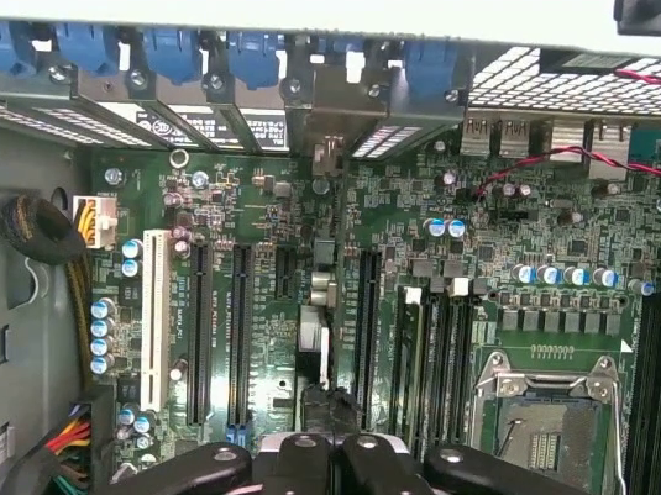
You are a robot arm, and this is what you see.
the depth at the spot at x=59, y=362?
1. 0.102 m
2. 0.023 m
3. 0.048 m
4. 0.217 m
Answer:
4
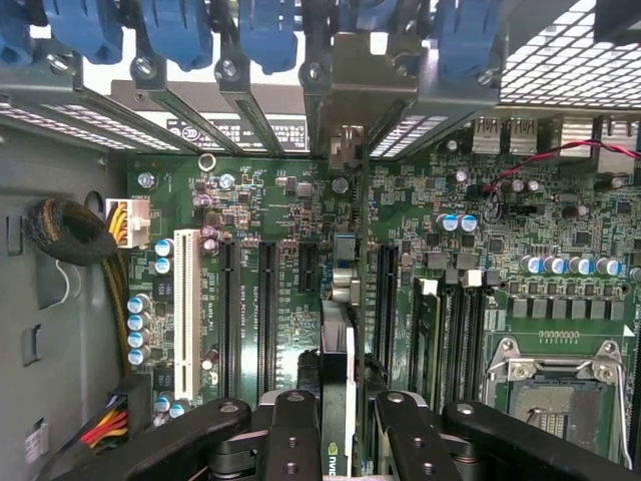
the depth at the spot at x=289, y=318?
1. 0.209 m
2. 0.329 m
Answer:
1
